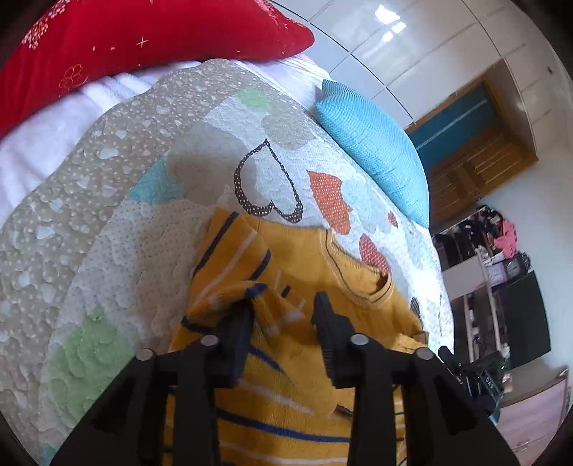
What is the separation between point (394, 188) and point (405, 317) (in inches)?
12.19

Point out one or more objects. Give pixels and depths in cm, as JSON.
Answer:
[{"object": "quilted bedspread", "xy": [107, 229], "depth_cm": 13.1}, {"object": "yellow striped sweater", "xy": [293, 272], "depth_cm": 22.0}]

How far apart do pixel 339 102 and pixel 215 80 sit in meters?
0.25

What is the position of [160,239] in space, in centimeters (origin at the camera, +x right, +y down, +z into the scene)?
(-10.2, 0.0, 16.1)

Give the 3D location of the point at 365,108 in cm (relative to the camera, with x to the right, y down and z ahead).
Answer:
(18.4, -29.6, 40.9)

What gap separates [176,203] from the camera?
182 mm

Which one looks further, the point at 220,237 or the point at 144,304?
the point at 220,237

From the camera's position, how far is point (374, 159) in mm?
441

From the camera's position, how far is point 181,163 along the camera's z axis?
19.9cm

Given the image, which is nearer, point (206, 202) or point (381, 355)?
point (381, 355)

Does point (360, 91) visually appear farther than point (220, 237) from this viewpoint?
Yes

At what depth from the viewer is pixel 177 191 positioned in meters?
0.19

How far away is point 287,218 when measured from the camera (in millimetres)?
269

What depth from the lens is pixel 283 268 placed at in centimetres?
21.2

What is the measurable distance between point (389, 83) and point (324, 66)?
568 mm

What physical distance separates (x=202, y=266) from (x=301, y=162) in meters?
0.24

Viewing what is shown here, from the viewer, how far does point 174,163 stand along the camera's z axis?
194 millimetres

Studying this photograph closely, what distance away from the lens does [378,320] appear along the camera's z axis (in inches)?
10.77
